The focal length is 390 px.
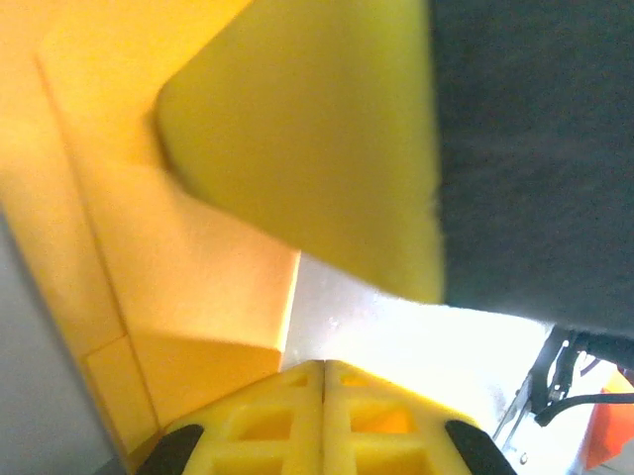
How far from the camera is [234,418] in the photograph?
0.07 m

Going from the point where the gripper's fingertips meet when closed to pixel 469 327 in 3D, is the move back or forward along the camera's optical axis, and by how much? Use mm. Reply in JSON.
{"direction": "forward", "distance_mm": 70}

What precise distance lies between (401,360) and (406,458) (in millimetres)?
70

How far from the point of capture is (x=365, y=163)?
0.03 m

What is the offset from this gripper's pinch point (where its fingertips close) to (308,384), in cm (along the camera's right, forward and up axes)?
(-0.3, -1.6, 0.5)

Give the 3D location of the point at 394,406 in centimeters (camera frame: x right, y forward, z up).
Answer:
(1.4, 7.0, -3.1)

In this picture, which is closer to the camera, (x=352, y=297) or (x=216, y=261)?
(x=216, y=261)

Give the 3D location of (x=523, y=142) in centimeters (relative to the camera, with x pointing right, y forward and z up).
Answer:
(1.7, 3.2, 0.8)

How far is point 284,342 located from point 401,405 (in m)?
0.03

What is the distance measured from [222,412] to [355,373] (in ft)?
0.09

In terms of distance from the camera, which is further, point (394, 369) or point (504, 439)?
point (504, 439)

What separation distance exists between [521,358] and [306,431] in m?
0.22

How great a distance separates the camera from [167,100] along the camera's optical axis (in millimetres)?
49

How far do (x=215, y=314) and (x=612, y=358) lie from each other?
337 mm

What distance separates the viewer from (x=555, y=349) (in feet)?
0.91

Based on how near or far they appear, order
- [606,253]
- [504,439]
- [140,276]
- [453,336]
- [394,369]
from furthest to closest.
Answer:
[504,439] > [453,336] > [394,369] > [140,276] > [606,253]

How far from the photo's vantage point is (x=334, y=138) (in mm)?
34

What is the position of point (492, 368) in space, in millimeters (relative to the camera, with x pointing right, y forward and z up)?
(91, 200, -68)

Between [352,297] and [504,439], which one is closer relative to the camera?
[352,297]

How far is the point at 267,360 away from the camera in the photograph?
0.264 ft

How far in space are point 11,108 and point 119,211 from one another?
1.6 cm

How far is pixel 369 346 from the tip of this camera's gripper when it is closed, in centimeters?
2.2

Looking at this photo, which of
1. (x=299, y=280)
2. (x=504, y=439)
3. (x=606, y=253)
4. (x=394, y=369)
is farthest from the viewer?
(x=504, y=439)

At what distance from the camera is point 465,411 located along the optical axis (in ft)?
0.60

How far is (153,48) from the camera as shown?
0.05 meters

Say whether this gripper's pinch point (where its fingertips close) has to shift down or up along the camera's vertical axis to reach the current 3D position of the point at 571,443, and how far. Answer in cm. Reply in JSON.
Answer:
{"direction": "down", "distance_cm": 21.7}

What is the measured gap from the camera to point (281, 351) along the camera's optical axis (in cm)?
8.3
